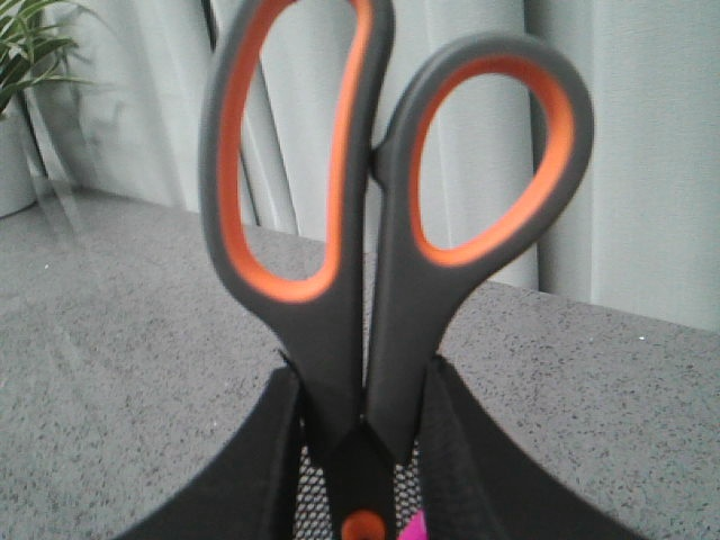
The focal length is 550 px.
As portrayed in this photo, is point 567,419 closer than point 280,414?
No

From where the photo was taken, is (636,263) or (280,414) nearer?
(280,414)

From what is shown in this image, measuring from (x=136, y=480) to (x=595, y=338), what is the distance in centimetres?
29.3

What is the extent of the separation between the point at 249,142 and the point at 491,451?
557 millimetres

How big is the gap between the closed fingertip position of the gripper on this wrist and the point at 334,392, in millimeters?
10

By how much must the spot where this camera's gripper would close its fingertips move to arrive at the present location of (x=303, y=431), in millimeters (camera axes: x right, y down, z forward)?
(-12, 0, -17)

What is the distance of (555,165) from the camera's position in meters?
0.128

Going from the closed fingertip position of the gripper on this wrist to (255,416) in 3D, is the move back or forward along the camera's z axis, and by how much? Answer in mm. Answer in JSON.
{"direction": "back", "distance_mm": 25}

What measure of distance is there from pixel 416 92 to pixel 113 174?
809mm

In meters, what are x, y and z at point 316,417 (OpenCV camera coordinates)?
(-0.010, 0.035, 0.121)

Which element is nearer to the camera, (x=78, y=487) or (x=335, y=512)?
(x=335, y=512)

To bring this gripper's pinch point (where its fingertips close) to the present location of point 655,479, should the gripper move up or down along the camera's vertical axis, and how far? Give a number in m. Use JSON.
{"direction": "down", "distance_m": 0.073}

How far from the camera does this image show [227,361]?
0.395 meters

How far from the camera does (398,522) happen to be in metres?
0.155

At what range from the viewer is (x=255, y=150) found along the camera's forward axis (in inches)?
23.24

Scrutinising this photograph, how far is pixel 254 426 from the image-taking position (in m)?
0.088

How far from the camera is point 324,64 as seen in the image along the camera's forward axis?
0.491 metres

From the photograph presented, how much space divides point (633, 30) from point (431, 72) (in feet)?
0.888

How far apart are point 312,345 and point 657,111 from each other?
1.015 ft

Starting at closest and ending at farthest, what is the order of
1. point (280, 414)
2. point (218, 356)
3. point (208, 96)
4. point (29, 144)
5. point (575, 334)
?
point (280, 414) → point (208, 96) → point (575, 334) → point (218, 356) → point (29, 144)

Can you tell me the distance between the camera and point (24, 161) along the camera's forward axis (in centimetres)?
85.0

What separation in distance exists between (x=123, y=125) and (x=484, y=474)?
0.784 metres

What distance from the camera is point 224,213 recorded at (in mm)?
116

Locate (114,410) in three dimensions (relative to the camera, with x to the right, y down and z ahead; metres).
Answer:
(-0.162, 0.098, 0.360)

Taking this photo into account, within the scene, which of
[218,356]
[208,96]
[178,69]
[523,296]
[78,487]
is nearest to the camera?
[208,96]

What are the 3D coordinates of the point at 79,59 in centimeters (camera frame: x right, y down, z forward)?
(-37.7, -26.3, 73.5)

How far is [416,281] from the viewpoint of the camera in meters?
0.126
